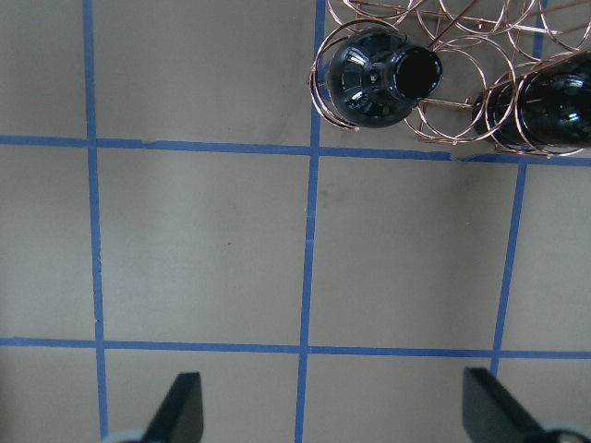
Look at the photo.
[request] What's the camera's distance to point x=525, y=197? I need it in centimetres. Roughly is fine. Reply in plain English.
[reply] The distance from the camera to point x=525, y=197 is 49 centimetres.
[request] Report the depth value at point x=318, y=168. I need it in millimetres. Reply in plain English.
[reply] The distance from the camera to point x=318, y=168 is 482 millimetres.
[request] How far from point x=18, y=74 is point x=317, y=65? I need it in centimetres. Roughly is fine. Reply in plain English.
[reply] Point x=317, y=65 and point x=18, y=74 are 32 centimetres apart.
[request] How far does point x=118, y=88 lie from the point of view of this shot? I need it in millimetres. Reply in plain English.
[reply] From where the picture was taken, point x=118, y=88 is about 461 millimetres away.
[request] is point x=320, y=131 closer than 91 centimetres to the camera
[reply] Yes.
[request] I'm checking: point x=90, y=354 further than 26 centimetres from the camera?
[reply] Yes.
